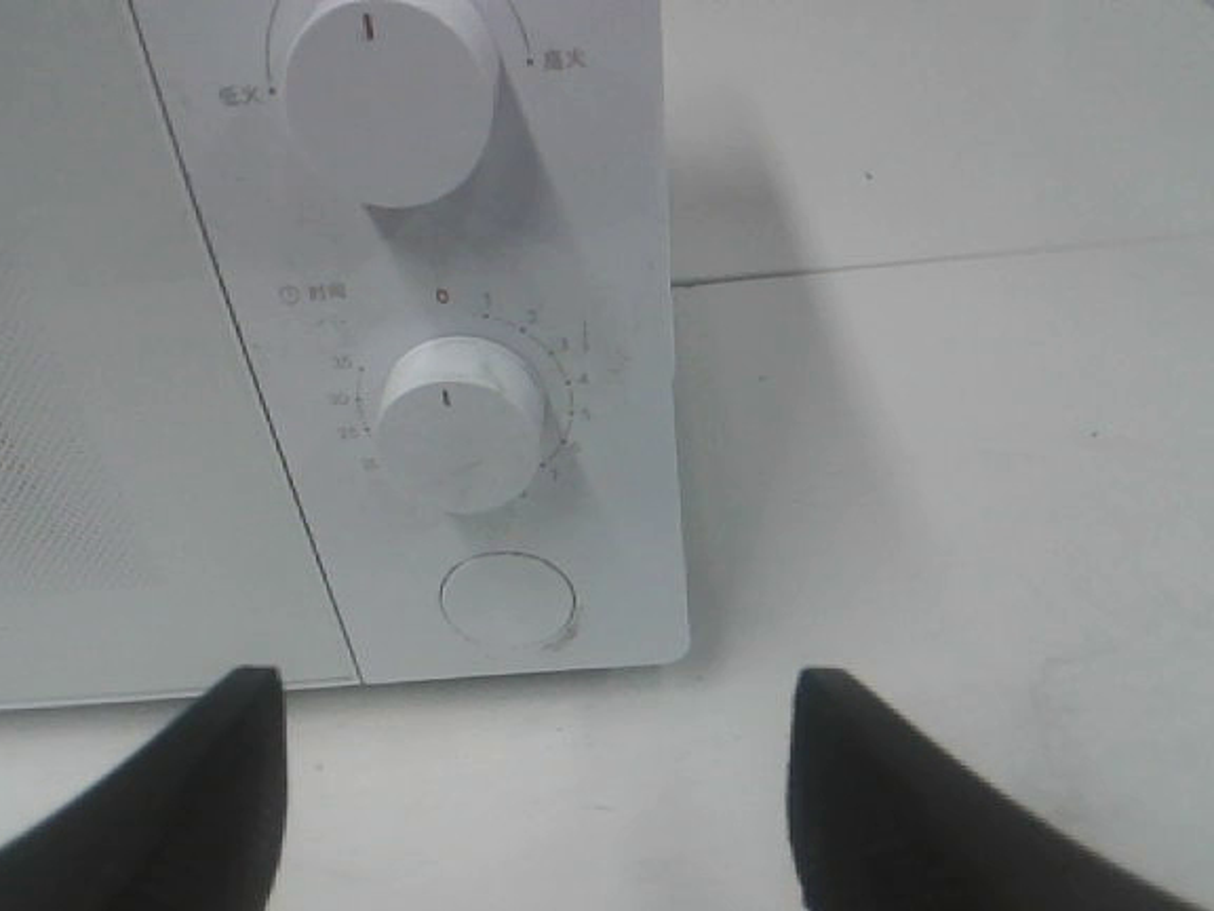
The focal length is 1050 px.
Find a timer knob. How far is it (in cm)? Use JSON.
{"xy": [460, 418], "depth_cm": 22.0}
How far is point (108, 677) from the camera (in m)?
0.30
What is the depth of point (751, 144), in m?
0.63
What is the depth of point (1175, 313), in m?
0.43
